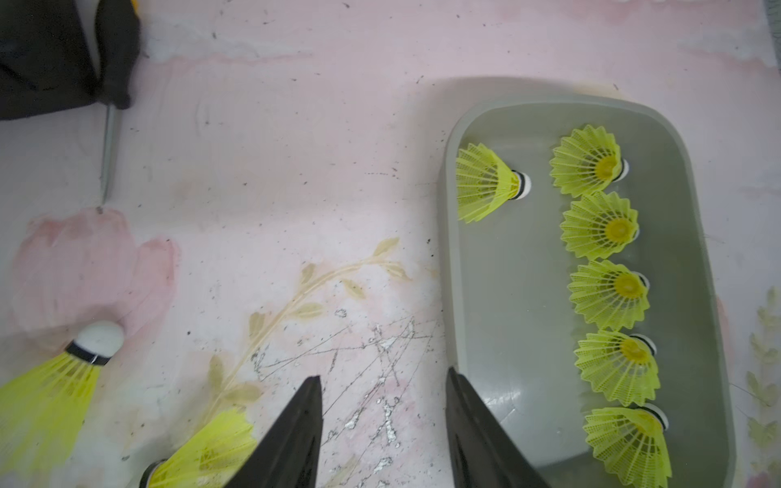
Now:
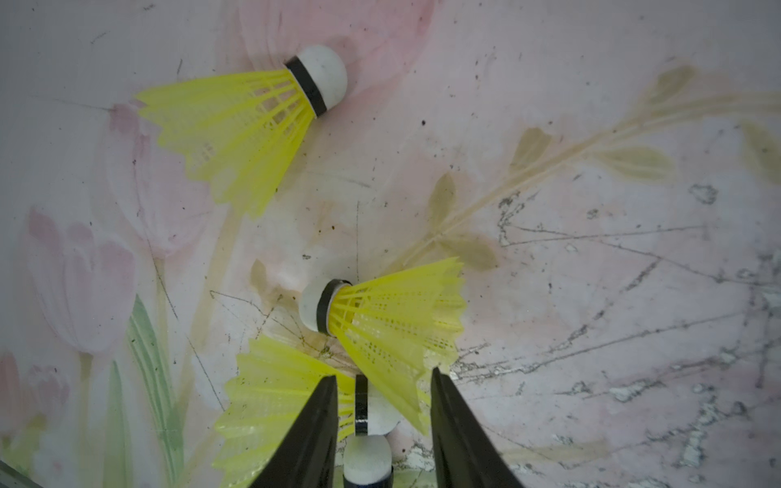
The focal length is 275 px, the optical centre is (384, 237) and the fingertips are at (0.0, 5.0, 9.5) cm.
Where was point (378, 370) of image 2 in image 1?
out of view
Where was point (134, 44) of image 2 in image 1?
out of view
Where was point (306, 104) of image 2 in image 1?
[90, 367]
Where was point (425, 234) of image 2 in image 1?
[212, 396]
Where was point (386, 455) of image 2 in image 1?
out of view
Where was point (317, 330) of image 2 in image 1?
out of view
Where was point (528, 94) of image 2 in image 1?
[245, 298]
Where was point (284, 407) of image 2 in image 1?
out of view
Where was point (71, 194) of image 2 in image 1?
out of view
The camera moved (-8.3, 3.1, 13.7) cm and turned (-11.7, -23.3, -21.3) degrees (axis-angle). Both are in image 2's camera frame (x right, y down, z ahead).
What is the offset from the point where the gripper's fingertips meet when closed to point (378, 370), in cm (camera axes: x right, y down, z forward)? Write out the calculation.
In image 1: out of view, so can't triangulate
Depth ≈ 11.9 cm
Right of the camera ≈ -0.3 cm
Down from the camera ≈ 5.4 cm
Offset = (right, down, depth) − fingertips = (-0.3, 5.4, 11.9) − (0.0, 5.0, 9.5) = (-0.3, 0.4, 2.4) cm
Between the fingers? no
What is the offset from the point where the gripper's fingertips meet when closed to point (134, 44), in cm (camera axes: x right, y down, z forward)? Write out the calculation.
In image 1: out of view, so can't triangulate
Depth ≈ 16.7 cm
Right of the camera ≈ -15.3 cm
Down from the camera ≈ -11.0 cm
Offset = (right, down, depth) − fingertips = (-15.3, -11.0, 16.7) − (0.0, 5.0, 9.5) = (-15.3, -16.0, 7.2) cm
Between the fingers? no
